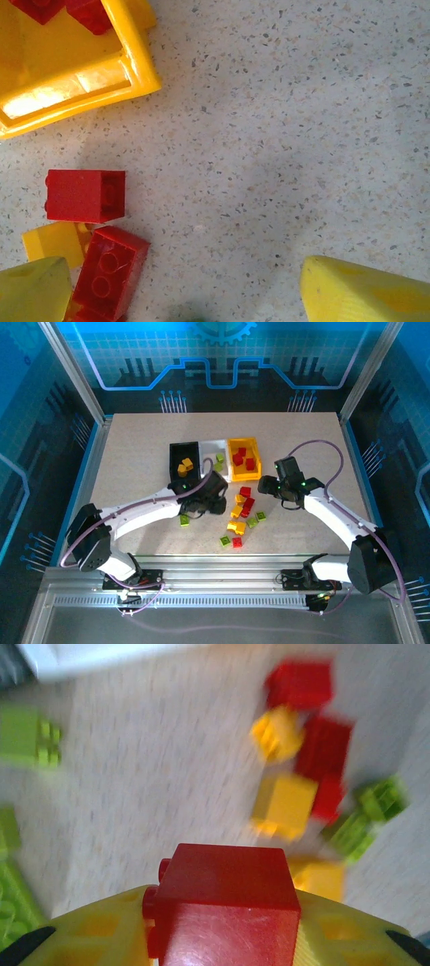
the yellow-orange bin seen at (x=140, y=61) forward distance from tips along the tool axis: 10.0 centimetres
horizontal and vertical gripper correction for the yellow-orange bin seen at (x=140, y=61): left: 2.3 centimetres / up: 4.6 centimetres
